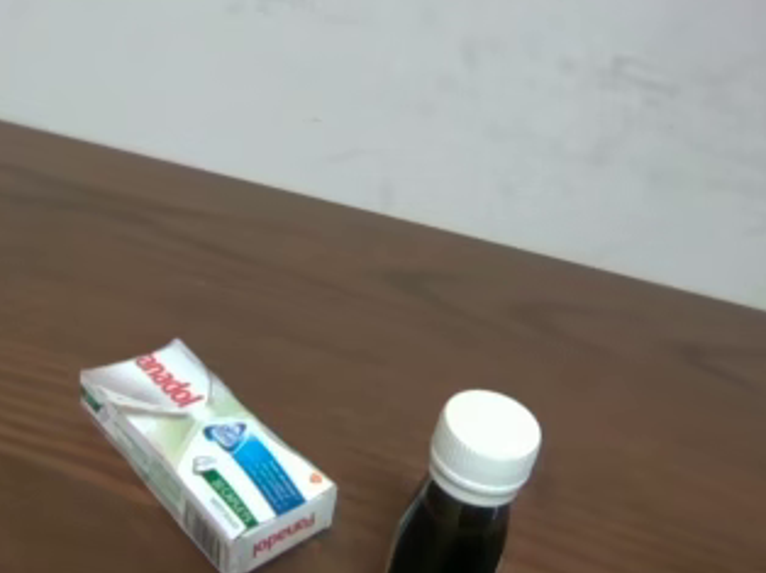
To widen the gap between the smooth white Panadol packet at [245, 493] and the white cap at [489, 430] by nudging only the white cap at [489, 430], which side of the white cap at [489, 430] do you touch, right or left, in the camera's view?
left
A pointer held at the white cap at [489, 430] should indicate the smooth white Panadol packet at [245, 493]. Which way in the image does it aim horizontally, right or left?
left
